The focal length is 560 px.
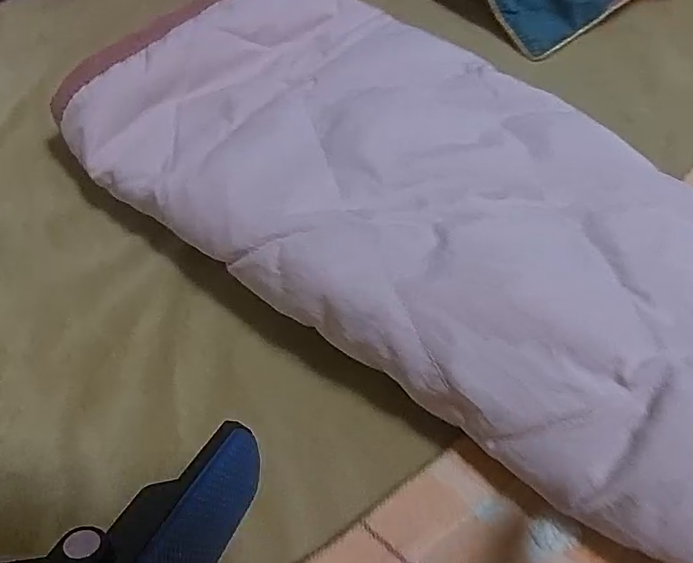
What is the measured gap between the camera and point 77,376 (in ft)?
0.54

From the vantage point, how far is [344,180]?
18.1 cm

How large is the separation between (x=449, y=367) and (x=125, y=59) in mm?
175

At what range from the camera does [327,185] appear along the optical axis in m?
0.18

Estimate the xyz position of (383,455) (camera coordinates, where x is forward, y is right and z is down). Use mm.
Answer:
(160, 10, 51)

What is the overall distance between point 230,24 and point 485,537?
22.0 cm

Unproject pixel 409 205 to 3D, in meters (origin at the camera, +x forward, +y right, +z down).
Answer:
(0.176, 0.020, -0.024)

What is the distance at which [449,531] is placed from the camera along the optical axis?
147 millimetres

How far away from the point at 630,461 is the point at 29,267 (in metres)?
0.21

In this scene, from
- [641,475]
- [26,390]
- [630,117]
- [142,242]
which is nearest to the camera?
[641,475]

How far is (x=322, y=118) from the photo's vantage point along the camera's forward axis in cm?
19.9

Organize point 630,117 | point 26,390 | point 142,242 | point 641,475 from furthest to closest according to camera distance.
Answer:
point 630,117, point 142,242, point 26,390, point 641,475

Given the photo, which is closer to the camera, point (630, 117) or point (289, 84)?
point (289, 84)

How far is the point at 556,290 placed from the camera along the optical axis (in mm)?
161

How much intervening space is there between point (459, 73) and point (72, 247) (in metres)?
0.17

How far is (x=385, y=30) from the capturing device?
0.24m

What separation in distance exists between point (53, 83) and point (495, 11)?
0.825ft

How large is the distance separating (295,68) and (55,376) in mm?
148

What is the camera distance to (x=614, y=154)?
213 millimetres

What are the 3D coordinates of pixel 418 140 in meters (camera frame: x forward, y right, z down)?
(0.196, 0.025, -0.051)

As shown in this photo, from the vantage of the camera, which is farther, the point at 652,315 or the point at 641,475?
the point at 652,315

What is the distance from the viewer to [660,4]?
378 mm
